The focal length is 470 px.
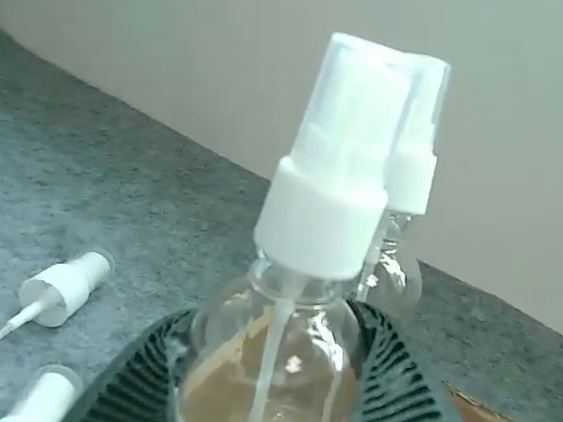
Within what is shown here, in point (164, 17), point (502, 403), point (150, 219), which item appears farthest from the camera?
point (164, 17)

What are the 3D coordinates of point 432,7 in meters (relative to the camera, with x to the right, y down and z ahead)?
(0.096, -0.129, 0.301)

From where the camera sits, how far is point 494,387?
9.62 inches

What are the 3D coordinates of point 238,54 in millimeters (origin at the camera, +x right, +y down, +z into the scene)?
(-35, -126, 384)

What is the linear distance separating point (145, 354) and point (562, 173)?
28.0cm

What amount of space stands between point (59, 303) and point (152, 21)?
30.5cm

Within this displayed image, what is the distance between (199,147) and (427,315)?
23.7cm

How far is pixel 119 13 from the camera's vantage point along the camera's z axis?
43.6 cm

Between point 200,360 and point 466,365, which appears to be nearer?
point 200,360

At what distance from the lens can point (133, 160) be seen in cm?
35.3

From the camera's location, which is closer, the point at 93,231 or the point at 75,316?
the point at 75,316

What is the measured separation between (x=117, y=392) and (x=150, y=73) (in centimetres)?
39.2

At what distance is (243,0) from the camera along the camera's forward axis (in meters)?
0.369

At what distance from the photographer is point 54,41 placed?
0.486m

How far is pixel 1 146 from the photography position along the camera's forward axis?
1.050ft

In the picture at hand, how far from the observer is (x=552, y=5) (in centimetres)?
26.8

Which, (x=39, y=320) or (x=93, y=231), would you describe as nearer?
(x=39, y=320)

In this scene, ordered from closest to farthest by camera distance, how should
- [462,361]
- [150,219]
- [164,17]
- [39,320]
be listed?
[39,320], [462,361], [150,219], [164,17]

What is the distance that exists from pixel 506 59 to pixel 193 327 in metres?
0.266

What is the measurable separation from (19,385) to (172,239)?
122 millimetres

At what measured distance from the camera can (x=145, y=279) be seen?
243 millimetres

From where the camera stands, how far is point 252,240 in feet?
1.002

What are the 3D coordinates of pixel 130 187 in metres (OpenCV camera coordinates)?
(-0.101, -0.016, 0.320)
